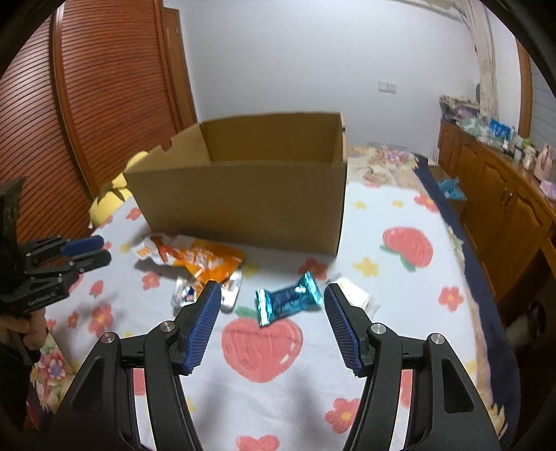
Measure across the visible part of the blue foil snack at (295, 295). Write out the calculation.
Actual span ≈ 6.7 cm
Edges: (256, 307), (319, 289)
Apparent span = √((319 − 256)² + (307 − 289)²) = 66 px
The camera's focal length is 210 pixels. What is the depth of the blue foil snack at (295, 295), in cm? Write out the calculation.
Distance from the camera = focal length × actual span / apparent span = 210 × 6.7 / 66 = 21.3 cm
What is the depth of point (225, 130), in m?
0.415
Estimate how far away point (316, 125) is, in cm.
36.0
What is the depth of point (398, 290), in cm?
20.3
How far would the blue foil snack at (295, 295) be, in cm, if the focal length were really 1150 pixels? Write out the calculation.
Distance from the camera = focal length × actual span / apparent span = 1150 × 6.7 / 66 = 116.7 cm
